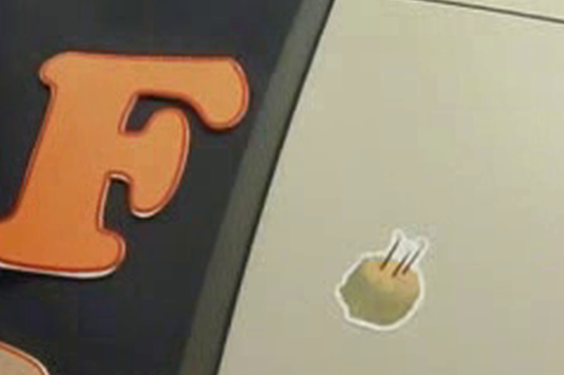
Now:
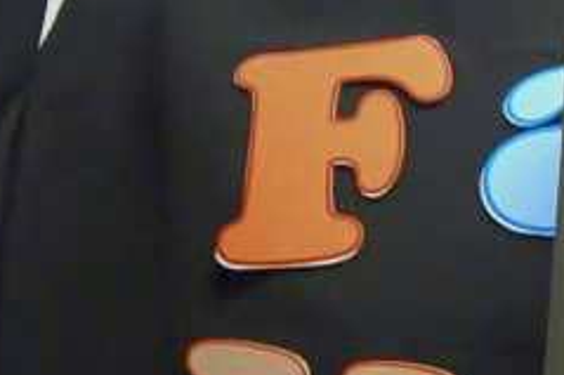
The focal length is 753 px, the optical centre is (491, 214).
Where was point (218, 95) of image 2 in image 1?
[22, 87]
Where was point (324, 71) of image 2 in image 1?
[125, 80]
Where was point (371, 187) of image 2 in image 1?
[141, 206]
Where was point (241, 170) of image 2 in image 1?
[24, 168]
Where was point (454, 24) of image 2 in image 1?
[263, 52]
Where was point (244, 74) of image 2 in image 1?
[49, 69]
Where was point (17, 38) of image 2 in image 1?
out of view
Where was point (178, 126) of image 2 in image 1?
out of view
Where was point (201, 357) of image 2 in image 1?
out of view
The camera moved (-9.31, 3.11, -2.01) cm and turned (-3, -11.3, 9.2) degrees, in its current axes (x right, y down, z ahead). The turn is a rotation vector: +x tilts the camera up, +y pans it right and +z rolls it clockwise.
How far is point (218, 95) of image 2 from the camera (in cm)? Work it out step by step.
In image 1: (22, 87)
Lens distortion: too large to triangulate
Depth ≈ 90.9 cm
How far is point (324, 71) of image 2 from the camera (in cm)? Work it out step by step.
In image 1: (125, 80)
Lens distortion: too large to triangulate
Depth ≈ 90.4 cm
